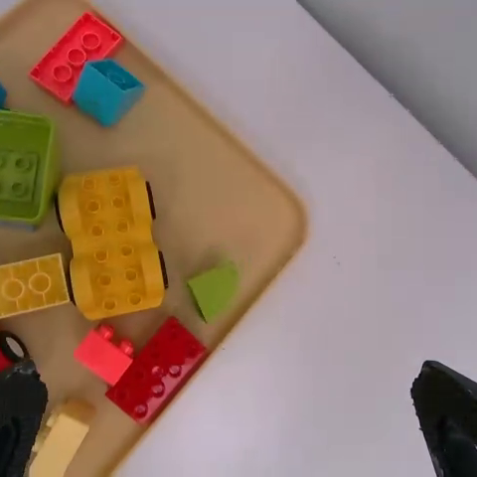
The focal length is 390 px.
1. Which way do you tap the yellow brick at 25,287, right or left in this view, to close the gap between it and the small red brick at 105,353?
right
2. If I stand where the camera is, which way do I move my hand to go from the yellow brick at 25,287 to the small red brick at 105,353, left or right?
right
